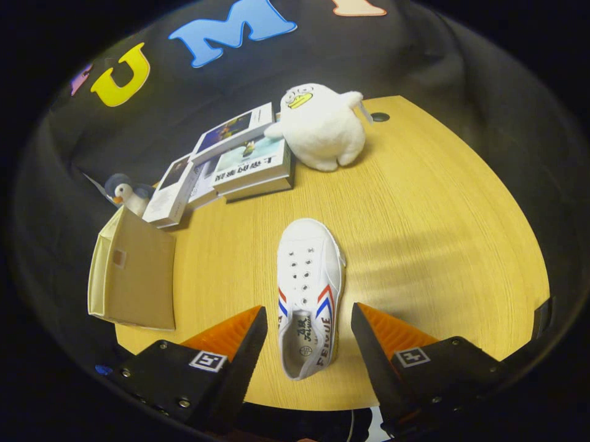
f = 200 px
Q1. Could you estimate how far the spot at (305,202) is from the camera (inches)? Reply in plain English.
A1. Close to 13.8 inches.

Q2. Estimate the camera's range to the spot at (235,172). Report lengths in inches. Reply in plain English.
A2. About 14.3 inches from the camera.

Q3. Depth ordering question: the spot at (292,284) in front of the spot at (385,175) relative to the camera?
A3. yes

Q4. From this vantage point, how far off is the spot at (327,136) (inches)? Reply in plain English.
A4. 11.7 inches, roughly.

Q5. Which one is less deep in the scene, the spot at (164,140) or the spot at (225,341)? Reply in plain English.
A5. Closer: the spot at (225,341)

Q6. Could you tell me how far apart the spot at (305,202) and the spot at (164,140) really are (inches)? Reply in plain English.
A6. Just about 29.0 inches.

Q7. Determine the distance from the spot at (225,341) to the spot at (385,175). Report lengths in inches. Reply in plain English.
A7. That's roughly 13.3 inches.

